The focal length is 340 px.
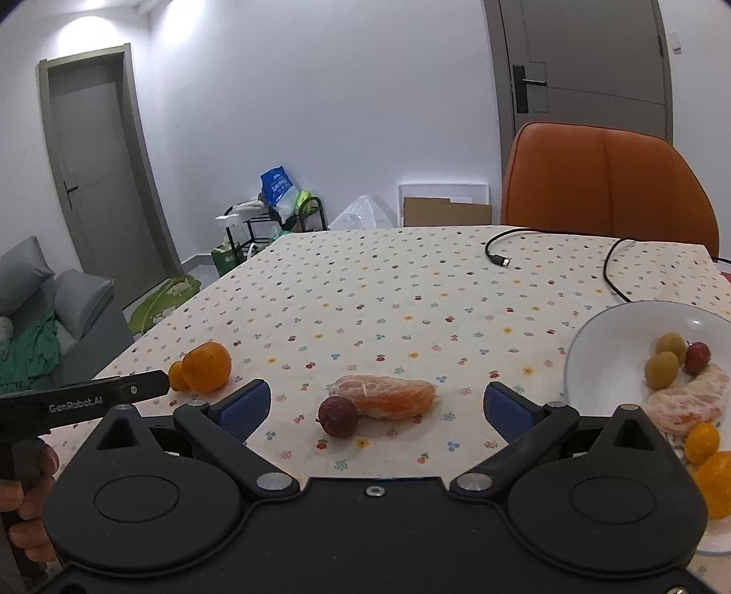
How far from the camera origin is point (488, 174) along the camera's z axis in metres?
1.496

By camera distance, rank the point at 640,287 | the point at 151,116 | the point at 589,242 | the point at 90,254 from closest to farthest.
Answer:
the point at 640,287
the point at 589,242
the point at 90,254
the point at 151,116

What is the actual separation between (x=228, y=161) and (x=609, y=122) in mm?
2204

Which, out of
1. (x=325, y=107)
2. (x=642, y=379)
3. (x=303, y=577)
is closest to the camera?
(x=303, y=577)

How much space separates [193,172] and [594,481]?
2681mm

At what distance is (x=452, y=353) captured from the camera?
257 millimetres

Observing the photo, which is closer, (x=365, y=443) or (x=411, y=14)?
(x=365, y=443)

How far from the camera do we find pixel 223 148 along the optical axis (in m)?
1.931

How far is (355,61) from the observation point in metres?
1.400

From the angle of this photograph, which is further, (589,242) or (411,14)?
(411,14)

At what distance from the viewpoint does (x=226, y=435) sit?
7.2cm

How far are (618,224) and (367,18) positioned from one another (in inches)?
60.37

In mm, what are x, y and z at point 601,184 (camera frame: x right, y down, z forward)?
(405, -212, 493)

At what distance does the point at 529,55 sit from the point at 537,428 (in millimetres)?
1648

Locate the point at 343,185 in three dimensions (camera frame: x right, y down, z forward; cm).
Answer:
(-18.0, -63.8, 179.5)

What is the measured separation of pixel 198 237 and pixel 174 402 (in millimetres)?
2620

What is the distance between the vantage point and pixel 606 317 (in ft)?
0.669

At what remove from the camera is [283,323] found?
32.8 centimetres

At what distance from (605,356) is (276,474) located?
0.718 feet

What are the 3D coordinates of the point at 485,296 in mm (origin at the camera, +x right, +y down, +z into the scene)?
(104, -5, 316)

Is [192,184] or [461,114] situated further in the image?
[192,184]

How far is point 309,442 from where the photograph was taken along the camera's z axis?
20.2 cm

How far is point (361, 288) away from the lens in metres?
0.366
